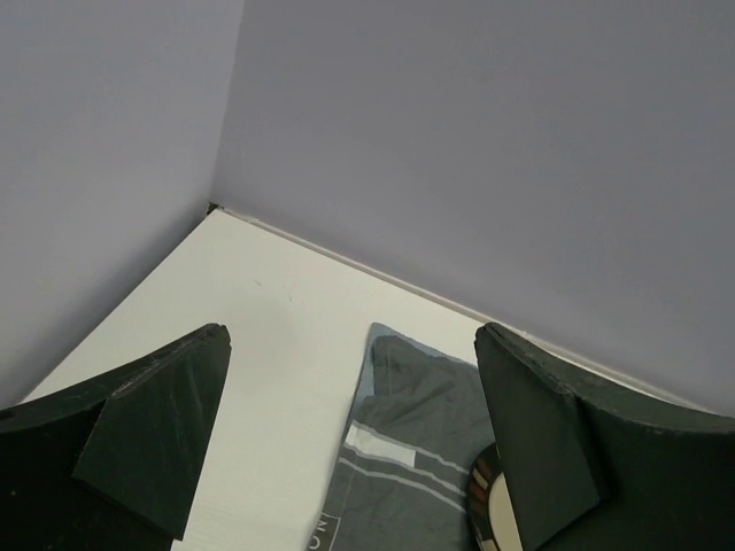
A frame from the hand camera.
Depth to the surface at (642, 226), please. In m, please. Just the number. 0.679
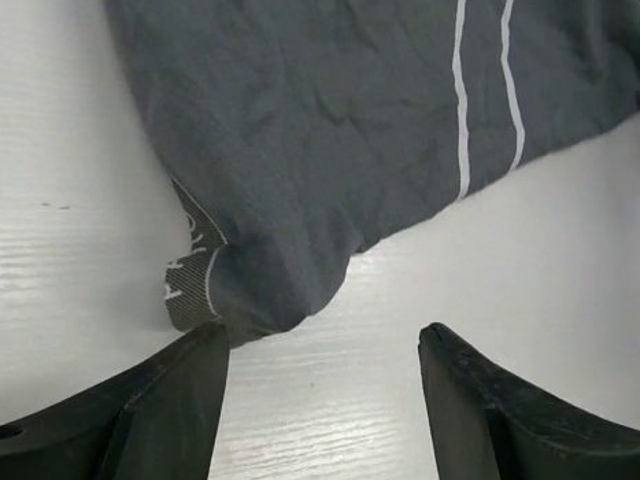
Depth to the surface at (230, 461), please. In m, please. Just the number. 0.236
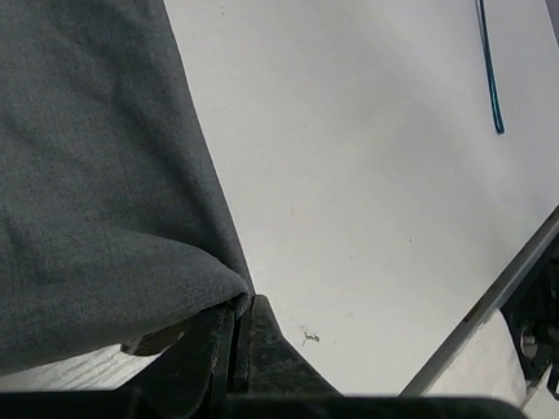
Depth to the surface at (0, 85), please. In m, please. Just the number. 0.176
